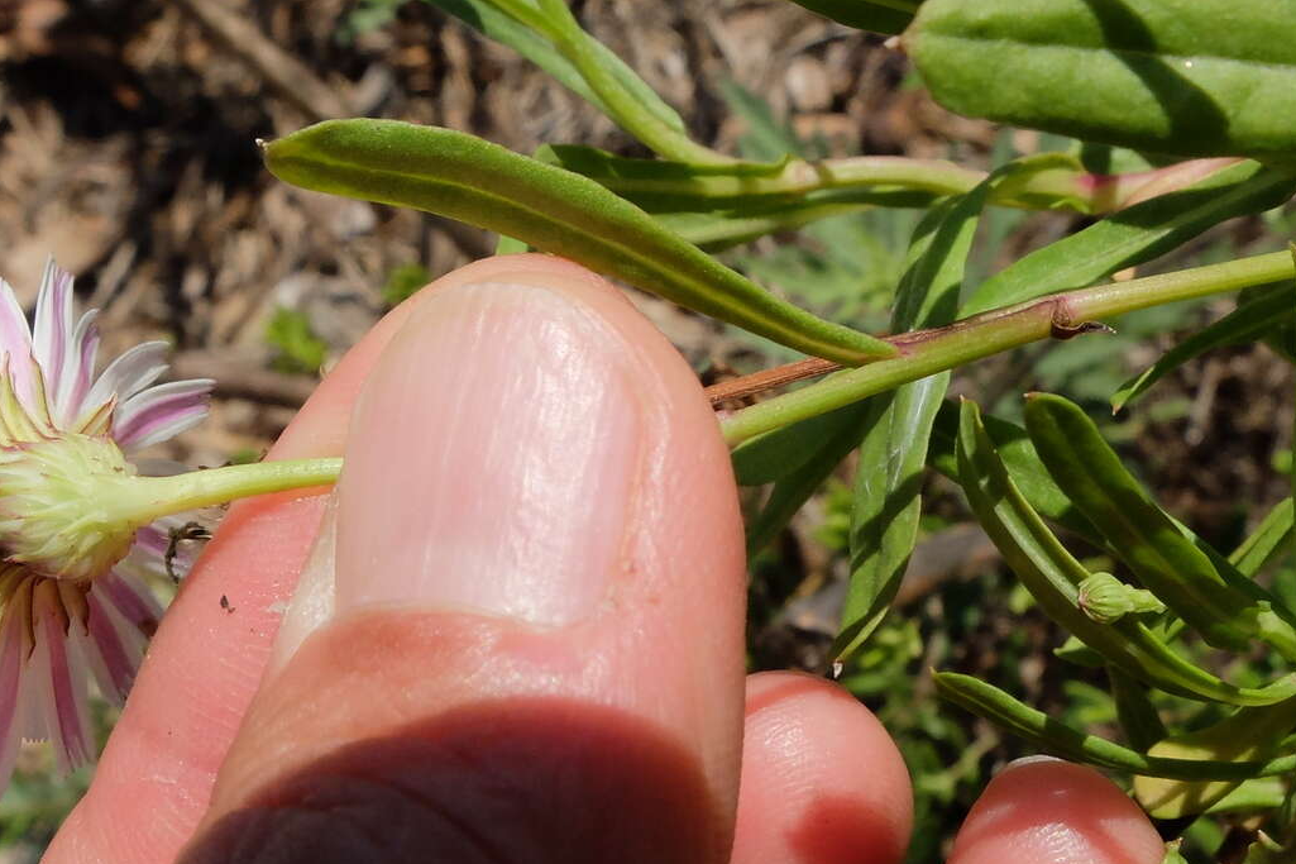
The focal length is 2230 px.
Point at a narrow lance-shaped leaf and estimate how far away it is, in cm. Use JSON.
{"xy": [548, 220], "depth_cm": 10.9}
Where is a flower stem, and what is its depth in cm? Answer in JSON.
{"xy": [1143, 297], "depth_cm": 10.6}
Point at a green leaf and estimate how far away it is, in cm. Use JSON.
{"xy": [1265, 72], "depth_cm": 9.2}
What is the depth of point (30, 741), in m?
0.136
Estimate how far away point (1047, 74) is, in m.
0.092
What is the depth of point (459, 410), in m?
0.123
